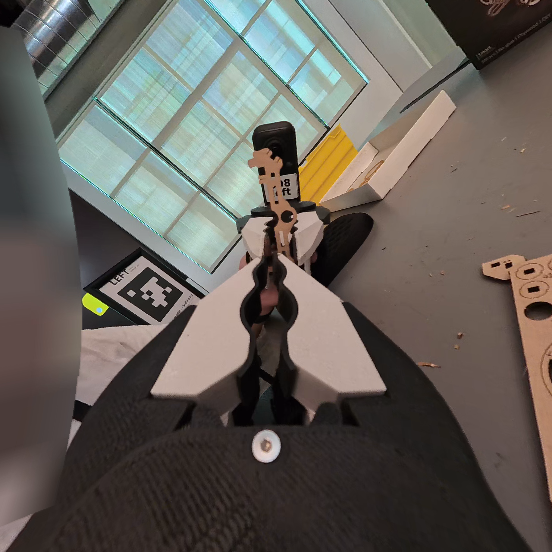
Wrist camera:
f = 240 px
### Estimate the distance from the camera to the surface at (548,469). Give it in inches. Just the number.
3.3

### Is the separation between the surface at (551,412) and the camera under 7 inches?
Yes

### How far is the surface at (114,385) from where the picture was taken? Give it in inches. Just the number.
2.6

### in the picture how much farther away the surface at (193,88) is than the surface at (505,286)
Give it in inches. Just the number.
97.9

